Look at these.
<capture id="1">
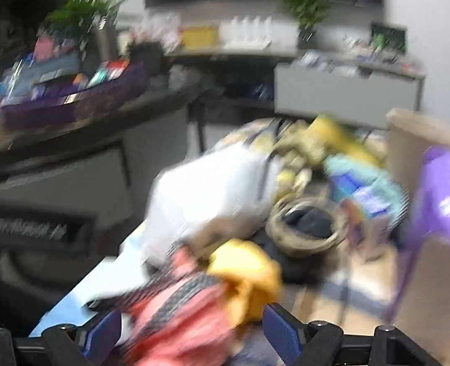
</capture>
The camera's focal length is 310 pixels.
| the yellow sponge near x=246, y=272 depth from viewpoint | 19 centimetres |
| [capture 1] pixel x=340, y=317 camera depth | 20 centimetres |
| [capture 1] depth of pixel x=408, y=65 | 120 centimetres |
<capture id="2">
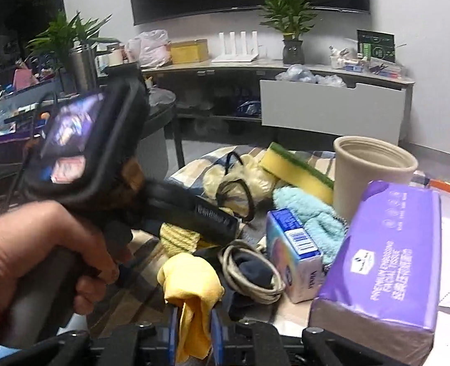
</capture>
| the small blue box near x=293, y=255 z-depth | 24 centimetres |
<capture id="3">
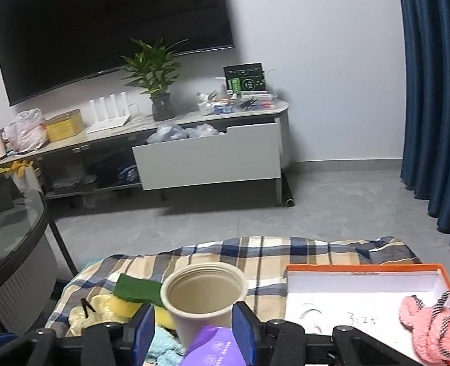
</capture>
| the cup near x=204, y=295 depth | 34 centimetres |
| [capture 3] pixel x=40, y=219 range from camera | 64 centimetres |
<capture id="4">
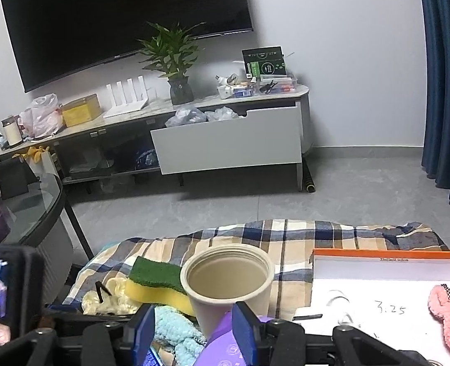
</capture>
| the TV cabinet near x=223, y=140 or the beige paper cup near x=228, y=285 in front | The beige paper cup |
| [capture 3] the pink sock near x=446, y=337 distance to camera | 23 centimetres |
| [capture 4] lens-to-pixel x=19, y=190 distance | 74 centimetres |
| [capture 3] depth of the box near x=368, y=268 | 38 centimetres |
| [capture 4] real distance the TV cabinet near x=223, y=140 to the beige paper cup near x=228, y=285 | 98 centimetres |
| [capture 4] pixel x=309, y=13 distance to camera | 139 centimetres |
